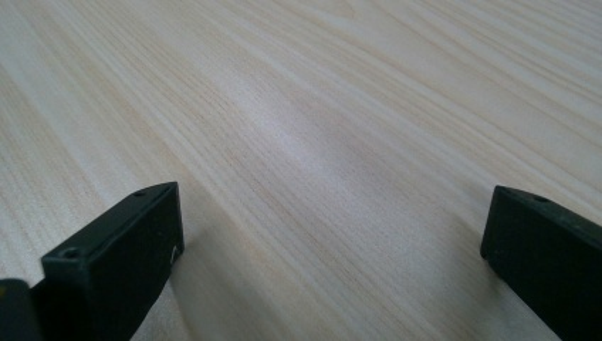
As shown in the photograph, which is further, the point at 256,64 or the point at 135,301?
the point at 256,64

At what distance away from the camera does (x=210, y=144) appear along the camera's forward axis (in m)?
0.115

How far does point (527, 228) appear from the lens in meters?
0.070

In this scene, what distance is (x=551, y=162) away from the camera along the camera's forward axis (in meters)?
0.111

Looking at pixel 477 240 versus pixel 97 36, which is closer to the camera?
pixel 477 240

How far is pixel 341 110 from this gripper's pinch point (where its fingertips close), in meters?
0.033

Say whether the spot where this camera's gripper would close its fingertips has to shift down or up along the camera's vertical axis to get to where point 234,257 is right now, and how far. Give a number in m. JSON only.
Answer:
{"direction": "down", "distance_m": 0.021}

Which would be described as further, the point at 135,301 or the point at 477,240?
the point at 477,240

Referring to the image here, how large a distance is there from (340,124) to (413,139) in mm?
28

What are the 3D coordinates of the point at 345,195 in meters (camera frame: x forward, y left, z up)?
(0.105, -0.015, -0.009)

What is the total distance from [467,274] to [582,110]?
8.7 centimetres

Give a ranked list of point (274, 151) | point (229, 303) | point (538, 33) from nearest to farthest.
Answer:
point (229, 303) < point (274, 151) < point (538, 33)

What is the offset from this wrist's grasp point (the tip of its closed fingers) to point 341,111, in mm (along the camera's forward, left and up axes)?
(9, -7, 30)

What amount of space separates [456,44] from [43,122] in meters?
0.176

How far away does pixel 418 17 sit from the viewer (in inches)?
5.78

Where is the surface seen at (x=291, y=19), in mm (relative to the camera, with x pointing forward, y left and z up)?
(146, 4, 72)

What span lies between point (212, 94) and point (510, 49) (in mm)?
133

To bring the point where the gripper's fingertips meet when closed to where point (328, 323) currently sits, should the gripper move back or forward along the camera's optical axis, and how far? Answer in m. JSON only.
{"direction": "back", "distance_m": 0.025}

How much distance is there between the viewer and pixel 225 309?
0.090 meters

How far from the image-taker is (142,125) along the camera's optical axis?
119mm

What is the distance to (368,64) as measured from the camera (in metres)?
0.133

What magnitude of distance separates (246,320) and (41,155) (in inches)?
3.83

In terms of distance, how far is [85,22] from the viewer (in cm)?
14.7

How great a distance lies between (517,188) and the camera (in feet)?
0.351

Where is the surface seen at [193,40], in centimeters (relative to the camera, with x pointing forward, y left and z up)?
(14.0, 4.9, 5.9)

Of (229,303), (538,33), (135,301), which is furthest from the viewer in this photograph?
(538,33)

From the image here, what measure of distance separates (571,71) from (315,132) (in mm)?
114
